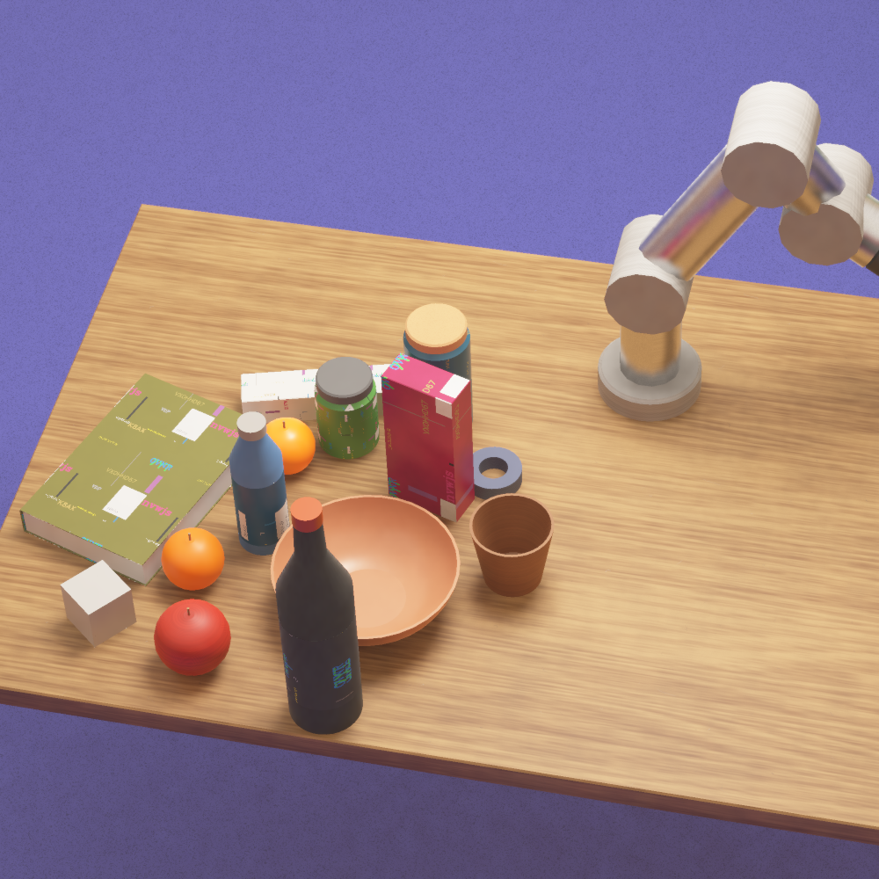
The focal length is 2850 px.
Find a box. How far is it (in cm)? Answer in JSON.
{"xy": [428, 437], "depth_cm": 299.8}
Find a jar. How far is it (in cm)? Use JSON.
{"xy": [346, 408], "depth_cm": 308.0}
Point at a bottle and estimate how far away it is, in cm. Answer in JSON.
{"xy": [257, 486], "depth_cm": 297.2}
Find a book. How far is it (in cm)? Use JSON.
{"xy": [137, 479], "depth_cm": 308.6}
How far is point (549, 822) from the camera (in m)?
3.533
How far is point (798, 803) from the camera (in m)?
2.808
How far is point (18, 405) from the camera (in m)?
4.056
